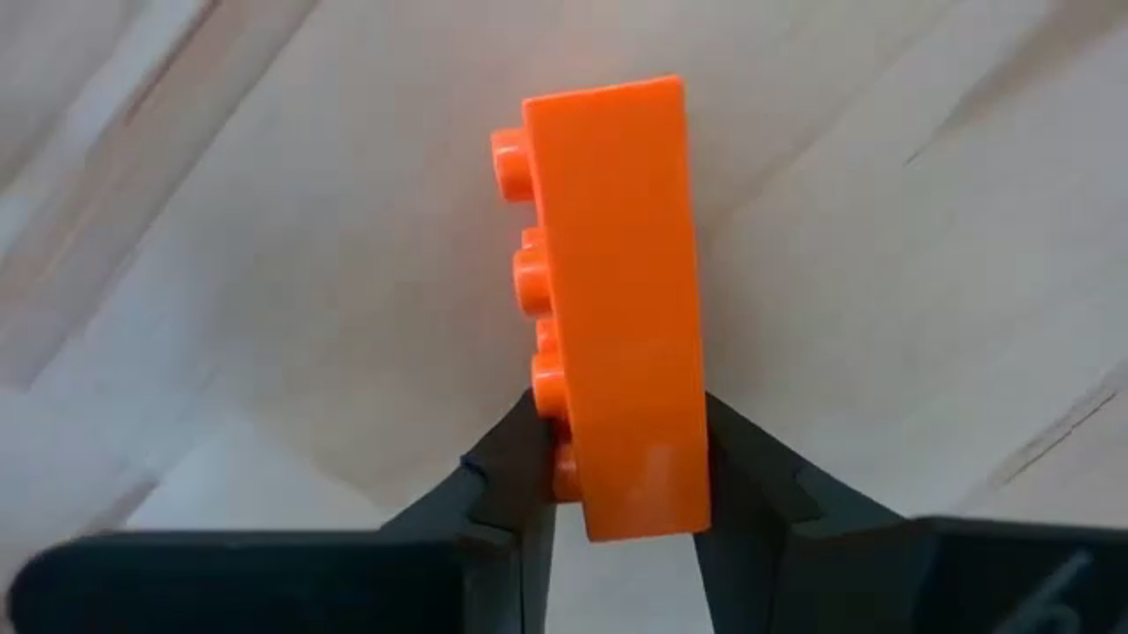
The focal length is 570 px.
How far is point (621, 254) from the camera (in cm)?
7.5
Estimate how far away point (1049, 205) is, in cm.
12.5
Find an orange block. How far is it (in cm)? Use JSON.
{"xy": [593, 159], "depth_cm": 7.2}
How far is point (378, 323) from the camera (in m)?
0.115
